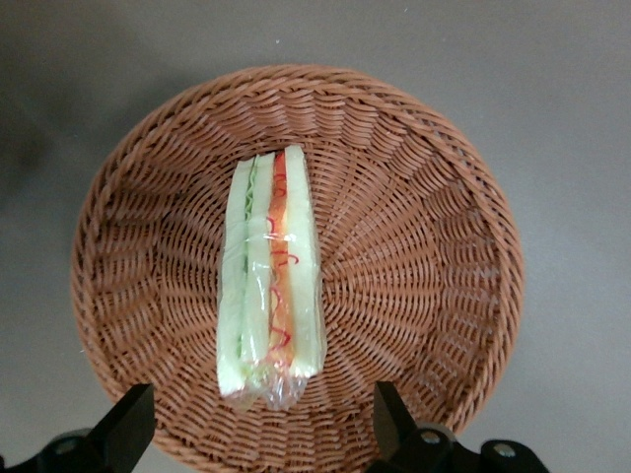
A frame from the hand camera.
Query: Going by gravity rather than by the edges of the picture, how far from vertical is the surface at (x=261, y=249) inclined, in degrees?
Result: 48
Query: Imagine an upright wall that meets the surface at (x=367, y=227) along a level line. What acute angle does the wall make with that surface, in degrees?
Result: 87
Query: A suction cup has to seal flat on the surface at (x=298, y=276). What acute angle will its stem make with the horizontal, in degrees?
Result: 46
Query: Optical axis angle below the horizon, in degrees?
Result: 79
